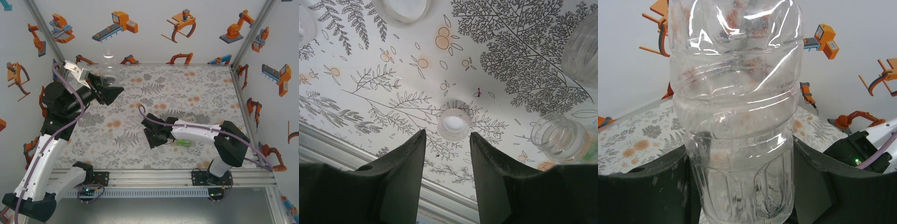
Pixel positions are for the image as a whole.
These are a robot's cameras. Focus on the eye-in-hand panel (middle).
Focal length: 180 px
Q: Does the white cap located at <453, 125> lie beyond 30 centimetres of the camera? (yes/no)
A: no
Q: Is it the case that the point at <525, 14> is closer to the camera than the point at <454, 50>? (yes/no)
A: yes
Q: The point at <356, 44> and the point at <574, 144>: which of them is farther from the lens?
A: the point at <356, 44>
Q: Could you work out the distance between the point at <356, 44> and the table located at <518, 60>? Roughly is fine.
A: 13 centimetres
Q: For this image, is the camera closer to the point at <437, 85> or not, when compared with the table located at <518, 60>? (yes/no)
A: no
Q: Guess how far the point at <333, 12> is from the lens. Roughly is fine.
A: 14 centimetres
